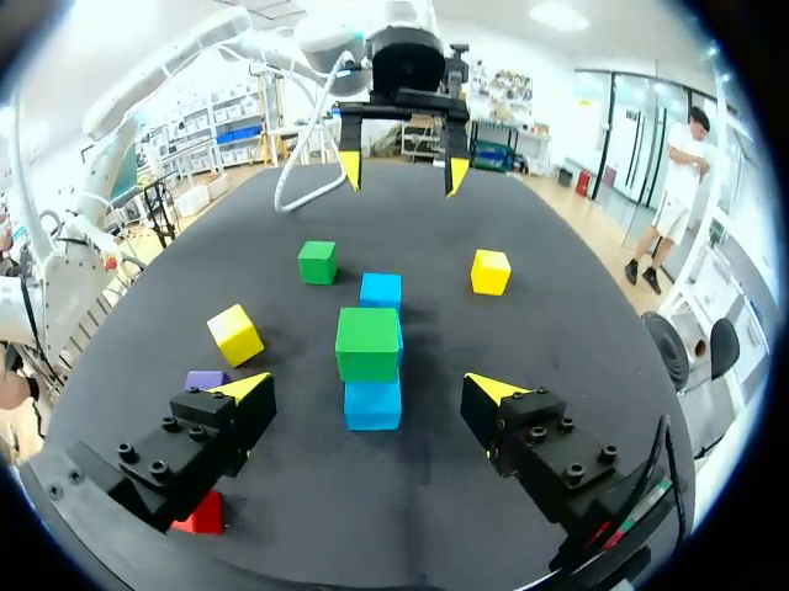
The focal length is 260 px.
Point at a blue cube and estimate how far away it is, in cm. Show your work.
Pixel: (382, 288)
Opposite edges: (362, 289), (401, 292)
Size in pixels = √((401 - 362)² + (292 - 289)²) = 39 px
Actual size ≈ 2.9 cm
Depth = focal length · actual size / size in pixels = 260 · 2.9 / 39 = 19.3 cm
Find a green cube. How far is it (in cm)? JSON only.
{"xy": [367, 344], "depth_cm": 12.2}
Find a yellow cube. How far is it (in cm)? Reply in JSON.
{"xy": [234, 333], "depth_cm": 16.0}
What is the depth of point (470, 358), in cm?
18.0
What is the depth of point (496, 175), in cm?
56.1
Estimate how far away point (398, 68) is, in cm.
17.8
